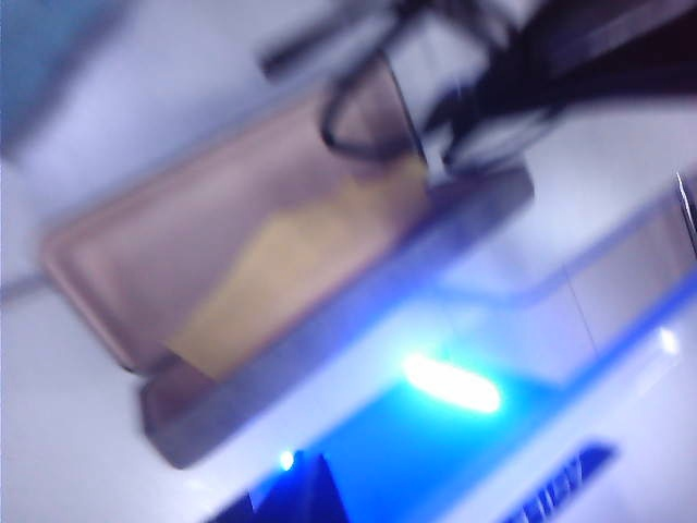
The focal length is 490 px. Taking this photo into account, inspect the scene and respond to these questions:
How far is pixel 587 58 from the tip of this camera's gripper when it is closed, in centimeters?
12.2

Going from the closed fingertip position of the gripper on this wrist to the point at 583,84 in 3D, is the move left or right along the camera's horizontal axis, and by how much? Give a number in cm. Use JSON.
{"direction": "right", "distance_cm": 7.0}

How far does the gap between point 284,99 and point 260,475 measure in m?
0.177

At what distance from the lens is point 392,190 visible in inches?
9.76

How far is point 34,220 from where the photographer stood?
0.192 metres

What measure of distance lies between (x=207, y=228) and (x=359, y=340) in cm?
9.4

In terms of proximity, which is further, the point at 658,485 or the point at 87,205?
the point at 658,485

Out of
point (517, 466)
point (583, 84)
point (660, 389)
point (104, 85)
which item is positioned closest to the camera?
point (583, 84)

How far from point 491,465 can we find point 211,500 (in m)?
0.170

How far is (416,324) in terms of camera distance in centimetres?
26.6

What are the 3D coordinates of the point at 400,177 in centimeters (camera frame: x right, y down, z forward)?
(2.1, -4.3, 25.0)

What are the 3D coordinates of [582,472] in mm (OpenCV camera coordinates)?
(142, 133, 315)

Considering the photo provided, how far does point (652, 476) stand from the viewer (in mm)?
344

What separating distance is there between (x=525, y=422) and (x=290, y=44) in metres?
0.267

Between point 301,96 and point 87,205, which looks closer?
point 87,205

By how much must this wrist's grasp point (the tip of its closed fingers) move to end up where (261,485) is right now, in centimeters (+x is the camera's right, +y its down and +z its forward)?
(-3.7, 6.9, 14.3)

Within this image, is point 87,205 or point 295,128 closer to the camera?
point 87,205

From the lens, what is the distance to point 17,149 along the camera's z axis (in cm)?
18.8

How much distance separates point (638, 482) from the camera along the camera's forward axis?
338mm

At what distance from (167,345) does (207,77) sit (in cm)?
11.6

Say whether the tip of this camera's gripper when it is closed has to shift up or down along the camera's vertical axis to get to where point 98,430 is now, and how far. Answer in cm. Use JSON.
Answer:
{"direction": "down", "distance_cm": 3.2}

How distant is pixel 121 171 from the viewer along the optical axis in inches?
8.00

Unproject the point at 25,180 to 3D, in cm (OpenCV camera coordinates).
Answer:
(-12.7, -3.2, 19.0)

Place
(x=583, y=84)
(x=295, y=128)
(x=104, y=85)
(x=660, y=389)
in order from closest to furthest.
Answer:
(x=583, y=84) < (x=104, y=85) < (x=295, y=128) < (x=660, y=389)

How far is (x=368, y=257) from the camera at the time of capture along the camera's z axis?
24.2 centimetres

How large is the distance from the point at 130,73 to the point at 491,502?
0.293 m

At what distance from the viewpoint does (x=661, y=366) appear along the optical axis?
342mm
